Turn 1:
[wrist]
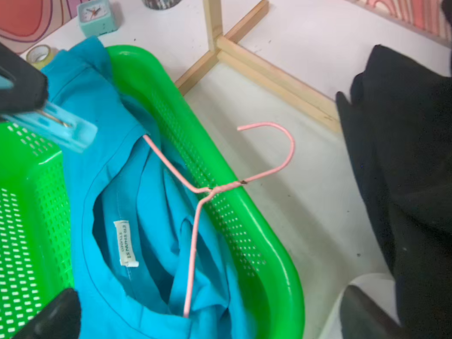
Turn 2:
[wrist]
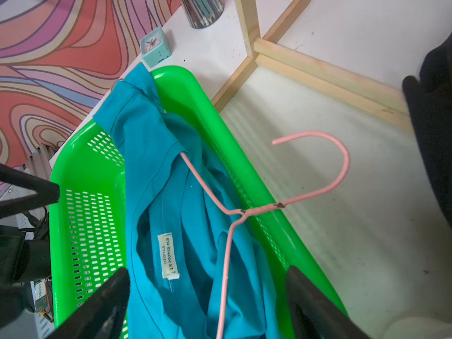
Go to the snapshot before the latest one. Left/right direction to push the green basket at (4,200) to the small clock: right.
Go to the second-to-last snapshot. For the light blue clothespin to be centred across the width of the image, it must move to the right.
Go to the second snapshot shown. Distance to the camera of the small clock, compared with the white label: farther.
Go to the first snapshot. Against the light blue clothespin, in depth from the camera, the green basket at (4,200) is farther.
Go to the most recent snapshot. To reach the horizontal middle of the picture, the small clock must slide right.
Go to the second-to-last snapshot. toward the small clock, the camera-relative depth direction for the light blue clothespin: farther
